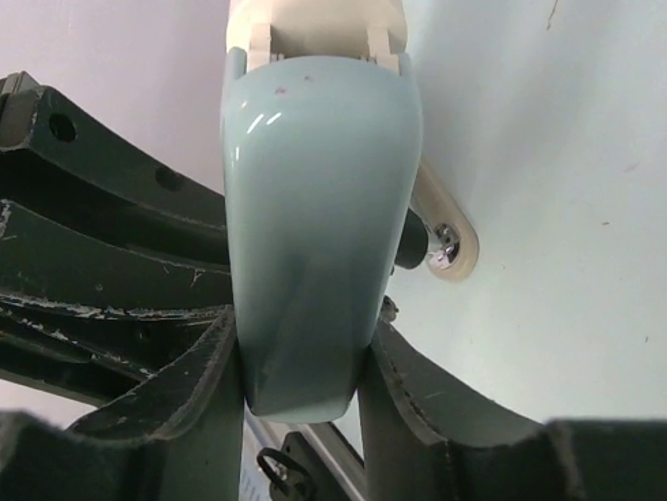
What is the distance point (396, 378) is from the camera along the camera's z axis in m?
0.094

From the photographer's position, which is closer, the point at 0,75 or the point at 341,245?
the point at 341,245

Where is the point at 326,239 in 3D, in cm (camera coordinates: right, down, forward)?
(-0.1, -0.2, 8.4)

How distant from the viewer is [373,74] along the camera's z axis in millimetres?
76

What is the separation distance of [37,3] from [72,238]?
389 millimetres

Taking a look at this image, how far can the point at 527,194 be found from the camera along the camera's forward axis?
0.298 metres

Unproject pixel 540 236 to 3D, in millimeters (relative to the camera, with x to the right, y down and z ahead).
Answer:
(110, -7, 289)

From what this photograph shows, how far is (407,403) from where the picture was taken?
83 millimetres

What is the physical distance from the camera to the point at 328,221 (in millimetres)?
82

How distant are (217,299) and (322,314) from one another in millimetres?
64

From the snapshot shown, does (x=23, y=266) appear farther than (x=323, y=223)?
Yes

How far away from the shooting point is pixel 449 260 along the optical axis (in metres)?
0.328

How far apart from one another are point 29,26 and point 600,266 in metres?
0.448

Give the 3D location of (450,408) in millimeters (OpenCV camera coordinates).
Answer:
(17, 24, 80)

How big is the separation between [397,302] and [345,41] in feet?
0.981

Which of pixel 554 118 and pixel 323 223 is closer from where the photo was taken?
pixel 323 223

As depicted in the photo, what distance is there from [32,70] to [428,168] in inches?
13.22

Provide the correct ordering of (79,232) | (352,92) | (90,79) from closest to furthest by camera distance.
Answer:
(352,92)
(79,232)
(90,79)

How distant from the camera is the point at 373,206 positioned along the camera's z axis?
0.081 m

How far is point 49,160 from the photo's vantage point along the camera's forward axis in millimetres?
129

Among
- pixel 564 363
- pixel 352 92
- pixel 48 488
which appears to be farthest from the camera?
pixel 564 363

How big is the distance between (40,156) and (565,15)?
0.274 m

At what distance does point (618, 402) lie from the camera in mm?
247
